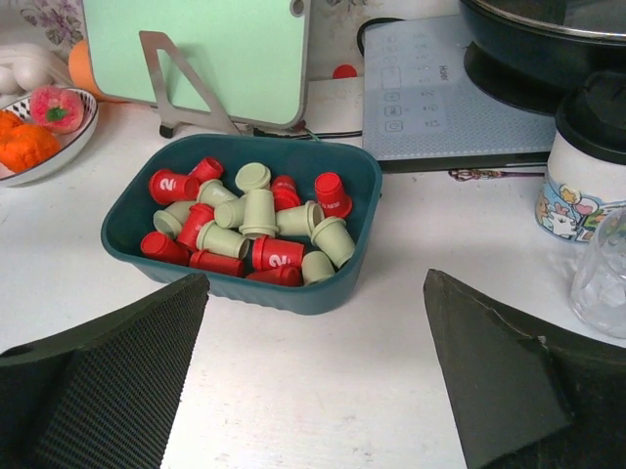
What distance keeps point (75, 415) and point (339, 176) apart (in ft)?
1.089

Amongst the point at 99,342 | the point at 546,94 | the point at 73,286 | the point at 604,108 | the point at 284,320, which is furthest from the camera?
the point at 73,286

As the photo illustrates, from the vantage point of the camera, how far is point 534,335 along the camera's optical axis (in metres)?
0.083

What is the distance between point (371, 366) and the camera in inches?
11.70

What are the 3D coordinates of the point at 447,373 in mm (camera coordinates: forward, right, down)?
(126, 43, 45)

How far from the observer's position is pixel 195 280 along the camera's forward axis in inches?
5.46

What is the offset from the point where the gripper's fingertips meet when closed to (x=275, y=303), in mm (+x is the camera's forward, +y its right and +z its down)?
(172, -28, 37)

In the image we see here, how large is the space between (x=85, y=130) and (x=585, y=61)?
1.823ft

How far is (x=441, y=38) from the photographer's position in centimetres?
47.8

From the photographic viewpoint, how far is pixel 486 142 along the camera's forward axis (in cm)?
35.8

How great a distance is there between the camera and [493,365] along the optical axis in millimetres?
92

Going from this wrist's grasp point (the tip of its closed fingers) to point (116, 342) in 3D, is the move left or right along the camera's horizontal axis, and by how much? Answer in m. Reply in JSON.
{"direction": "left", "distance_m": 0.039}

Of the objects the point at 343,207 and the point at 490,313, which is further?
the point at 343,207

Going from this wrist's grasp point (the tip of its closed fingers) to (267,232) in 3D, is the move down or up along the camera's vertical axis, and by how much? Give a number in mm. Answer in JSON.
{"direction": "up", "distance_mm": 22}

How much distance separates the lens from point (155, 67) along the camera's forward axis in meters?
0.437

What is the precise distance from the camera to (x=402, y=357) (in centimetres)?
29.9

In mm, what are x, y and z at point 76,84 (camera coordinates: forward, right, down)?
(570, -359, -229)

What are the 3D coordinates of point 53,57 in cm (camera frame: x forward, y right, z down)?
(57.1, -39.5, -27.1)

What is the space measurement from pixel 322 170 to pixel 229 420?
0.239m

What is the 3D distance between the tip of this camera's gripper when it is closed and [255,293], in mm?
163

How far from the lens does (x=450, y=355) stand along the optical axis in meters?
0.122

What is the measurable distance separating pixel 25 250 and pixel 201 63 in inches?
11.71

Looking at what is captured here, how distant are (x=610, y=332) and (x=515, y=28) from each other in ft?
0.803

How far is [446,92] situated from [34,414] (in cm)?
43.9

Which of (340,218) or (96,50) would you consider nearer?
(340,218)

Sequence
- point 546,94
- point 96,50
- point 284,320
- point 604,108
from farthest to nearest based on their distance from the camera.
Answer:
point 96,50 → point 546,94 → point 284,320 → point 604,108
